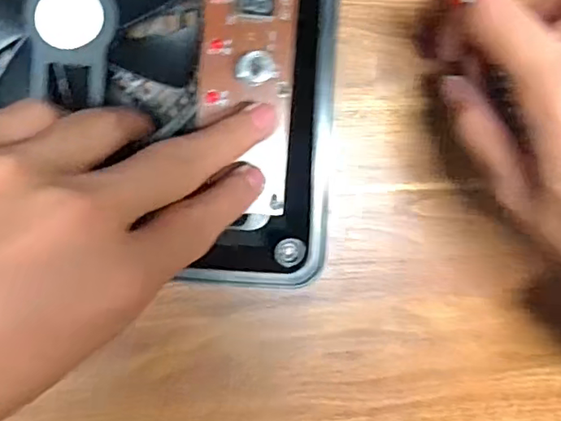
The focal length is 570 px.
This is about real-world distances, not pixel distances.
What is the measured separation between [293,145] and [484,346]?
171 millimetres

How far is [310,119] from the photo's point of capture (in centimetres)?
24.7

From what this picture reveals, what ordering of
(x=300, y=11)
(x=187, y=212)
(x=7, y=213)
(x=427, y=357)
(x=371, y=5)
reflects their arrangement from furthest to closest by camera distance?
(x=427, y=357)
(x=371, y=5)
(x=300, y=11)
(x=187, y=212)
(x=7, y=213)

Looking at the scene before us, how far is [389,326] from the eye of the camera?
323 mm

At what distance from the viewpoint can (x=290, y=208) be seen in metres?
0.252

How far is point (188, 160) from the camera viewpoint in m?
0.193

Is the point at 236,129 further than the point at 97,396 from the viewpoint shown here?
No

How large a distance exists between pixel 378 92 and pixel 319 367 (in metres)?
0.152

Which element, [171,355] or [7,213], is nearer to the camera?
[7,213]

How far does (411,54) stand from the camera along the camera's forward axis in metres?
0.302

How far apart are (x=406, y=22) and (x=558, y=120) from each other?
0.115 m

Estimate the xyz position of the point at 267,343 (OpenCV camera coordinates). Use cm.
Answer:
(-0.8, 6.9, 31.2)

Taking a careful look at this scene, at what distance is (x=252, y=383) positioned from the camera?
315 millimetres

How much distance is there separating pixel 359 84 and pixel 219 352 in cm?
16.1

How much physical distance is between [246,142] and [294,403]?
166mm

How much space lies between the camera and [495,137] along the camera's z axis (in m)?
0.248

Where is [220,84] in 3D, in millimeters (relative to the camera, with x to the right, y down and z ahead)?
(-26, -55, 240)

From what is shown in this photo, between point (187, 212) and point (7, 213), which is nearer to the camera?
point (7, 213)

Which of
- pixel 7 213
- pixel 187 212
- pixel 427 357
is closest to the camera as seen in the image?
pixel 7 213

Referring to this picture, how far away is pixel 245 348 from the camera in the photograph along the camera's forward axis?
311 millimetres

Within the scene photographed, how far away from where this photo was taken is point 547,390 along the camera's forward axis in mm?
345

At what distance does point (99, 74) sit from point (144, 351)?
0.478 ft

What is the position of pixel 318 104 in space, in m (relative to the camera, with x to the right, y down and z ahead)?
(0.016, -0.046, 0.245)
